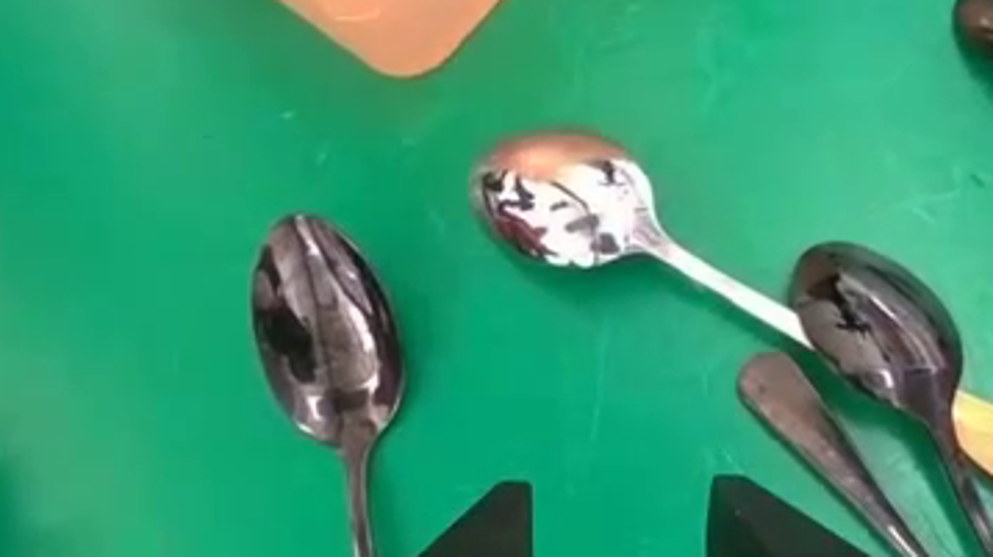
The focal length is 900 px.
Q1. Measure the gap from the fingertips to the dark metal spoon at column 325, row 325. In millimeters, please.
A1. 158 mm

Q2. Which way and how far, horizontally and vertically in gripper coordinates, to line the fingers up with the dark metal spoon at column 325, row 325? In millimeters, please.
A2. left 65 mm, down 21 mm

